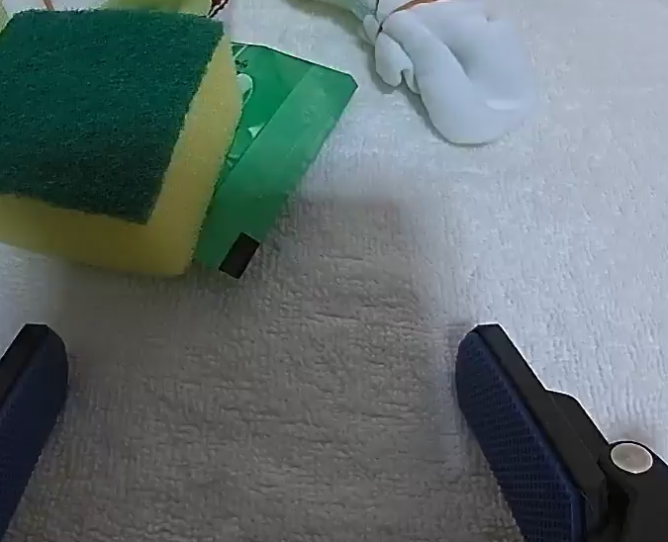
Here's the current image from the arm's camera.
Depth to point (312, 477), please. (in centimeters) -> Around 10.9 centimetres
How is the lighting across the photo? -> It is rather dim, with a soft shadow over the lower middle of the photo.
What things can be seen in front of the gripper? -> A green and yellow sponge, a green packet, and a soft white bundled item
Estimate the distance from the camera to point (613, 76). (in centimeters) -> Around 19.0 centimetres
is point (648, 424) more distant from the lens than point (438, 218)
Write 1 for yes and 0 for no. -> 0
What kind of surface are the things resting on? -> A white, towel-like cloth
What's the camera's distance to the flat green packet at (281, 127)? (in centimeters) -> Around 14.0 centimetres
